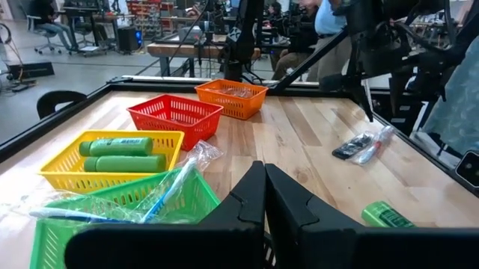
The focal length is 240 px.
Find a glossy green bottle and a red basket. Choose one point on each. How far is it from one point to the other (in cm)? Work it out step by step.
Glossy green bottle: at (135, 146), depth ≈ 35.5 cm
Red basket: at (170, 112), depth ≈ 57.6 cm
Gap across the image ≈ 7.3 cm
Depth gap = 57.6 - 35.5 = 22.1 cm
Distance = sqrt(gap across the image^2 + depth gap^2) = sqrt(7.3^2 + 22.1^2) = 23.3 cm
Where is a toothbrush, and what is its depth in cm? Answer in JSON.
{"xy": [157, 208], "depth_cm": 25.0}
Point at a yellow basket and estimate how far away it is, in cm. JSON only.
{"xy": [62, 171], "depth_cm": 32.5}
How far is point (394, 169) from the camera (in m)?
0.412
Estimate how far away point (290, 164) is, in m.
0.428
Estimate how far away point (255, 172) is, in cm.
9.3
